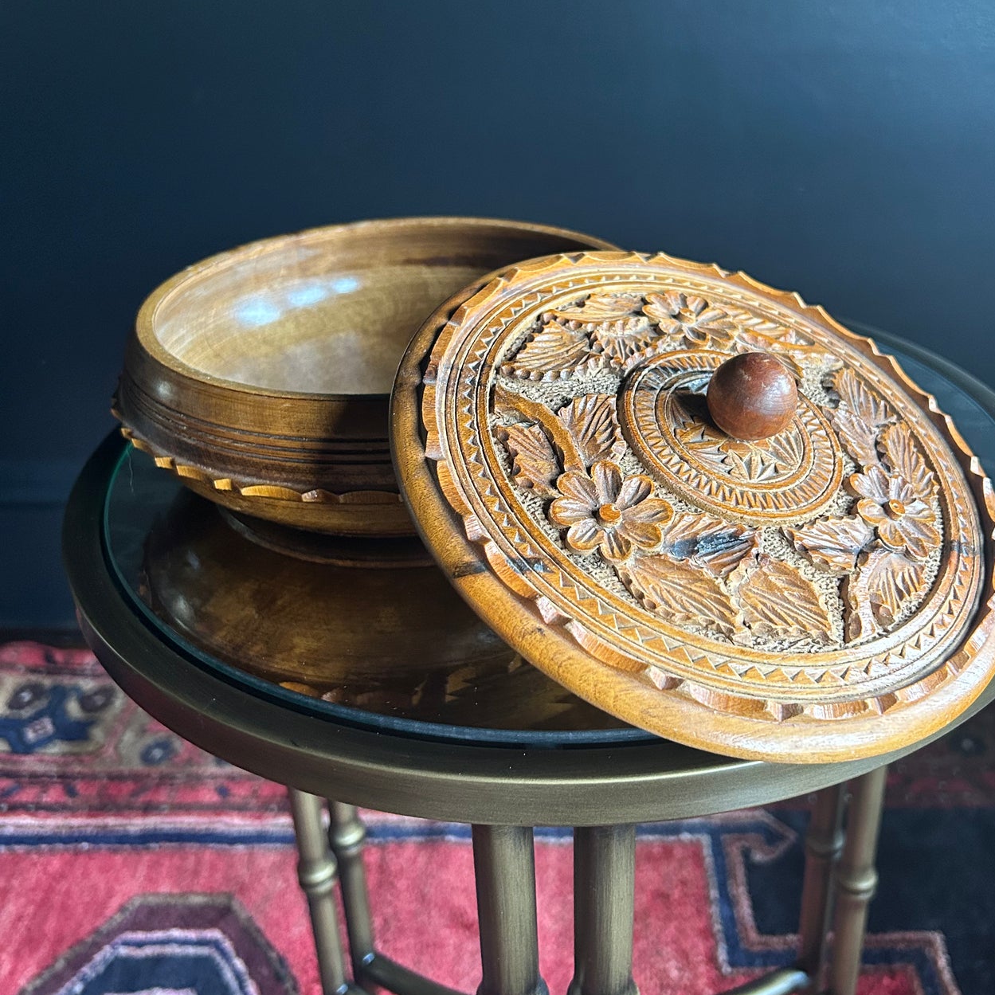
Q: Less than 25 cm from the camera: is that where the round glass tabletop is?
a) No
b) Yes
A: a
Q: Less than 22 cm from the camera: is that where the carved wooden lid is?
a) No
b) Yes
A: a
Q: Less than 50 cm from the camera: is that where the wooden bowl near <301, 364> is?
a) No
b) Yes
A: a
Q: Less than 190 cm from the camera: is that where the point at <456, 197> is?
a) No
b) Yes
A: b
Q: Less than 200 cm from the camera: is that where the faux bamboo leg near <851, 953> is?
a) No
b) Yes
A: b
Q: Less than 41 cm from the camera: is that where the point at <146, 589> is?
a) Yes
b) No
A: b
